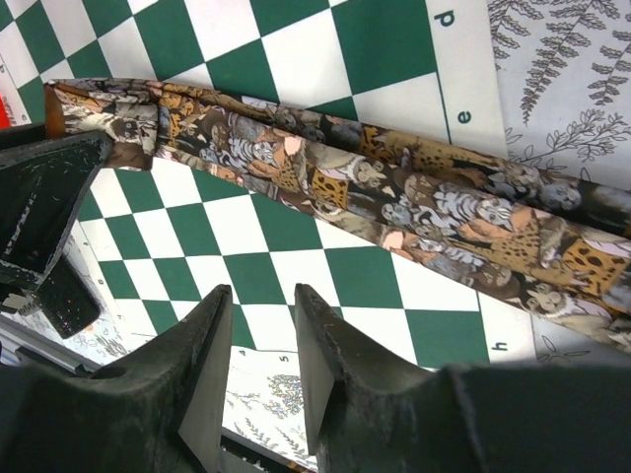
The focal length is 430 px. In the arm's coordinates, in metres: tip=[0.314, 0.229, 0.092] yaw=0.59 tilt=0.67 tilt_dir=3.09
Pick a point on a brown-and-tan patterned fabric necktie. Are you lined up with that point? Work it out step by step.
Brown-and-tan patterned fabric necktie: pixel (555, 241)
Where the gripper would land if it went straight down: (338, 224)
Gap right in the picture ≈ 0.082 m
Gap up in the picture ≈ 0.017 m, after correcting for the viewing angle (in raw pixels, the point is below the landing spot)
Picture right, in the arm's axes = (cos(yaw), sin(yaw)) = (cos(0.59), sin(0.59)) = (0.831, 0.556)
Picture up, in the arm's axes = (-sin(yaw), cos(yaw)) = (-0.556, 0.831)
Move = gap right · picture right + gap up · picture up = 0.082 · (0.831, 0.556) + 0.017 · (-0.556, 0.831) = (0.059, 0.060) m
New position = tip + move = (0.314, 0.229) + (0.059, 0.060) = (0.373, 0.289) m
Distance to move = √(0.059² + 0.060²) = 0.084 m
Lined up (within 0.02 m)? 0.084 ≥ 0.02, so no
